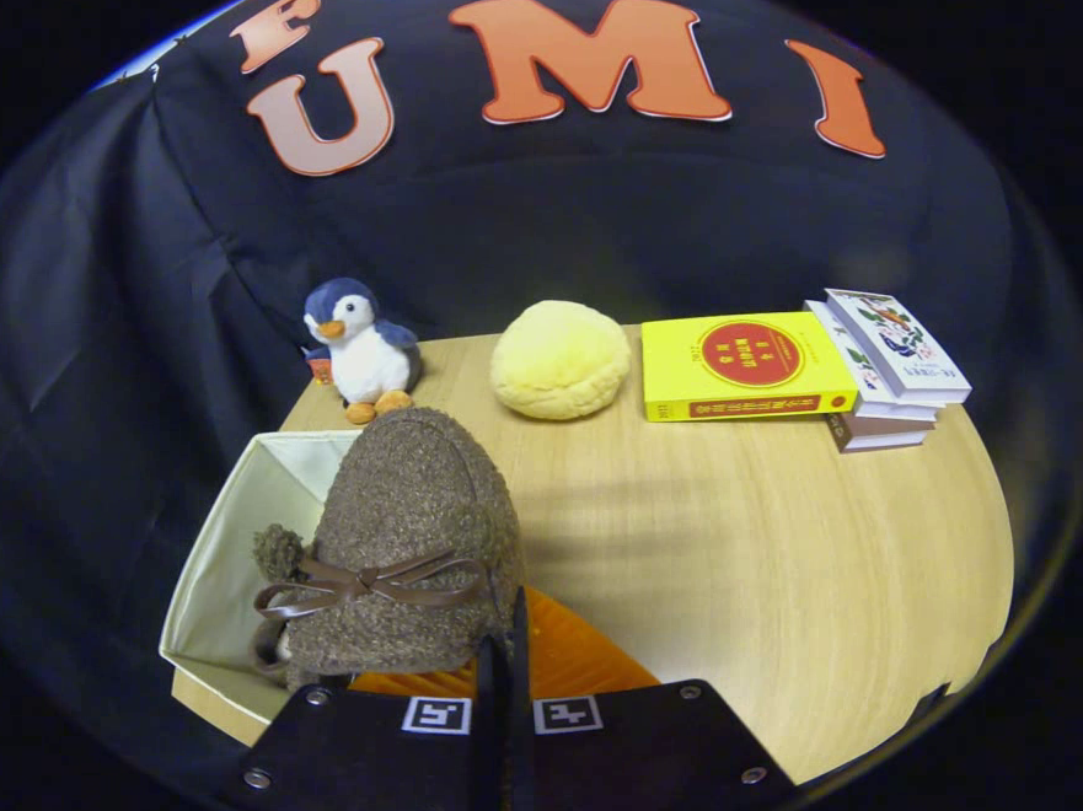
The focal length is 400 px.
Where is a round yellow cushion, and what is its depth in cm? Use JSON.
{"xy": [562, 352], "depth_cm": 43.7}
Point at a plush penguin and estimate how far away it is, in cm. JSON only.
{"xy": [376, 360], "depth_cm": 53.6}
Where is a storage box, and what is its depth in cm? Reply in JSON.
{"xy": [283, 471], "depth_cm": 37.3}
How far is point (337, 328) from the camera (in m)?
0.484
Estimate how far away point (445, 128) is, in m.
0.440
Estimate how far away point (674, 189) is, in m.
0.444
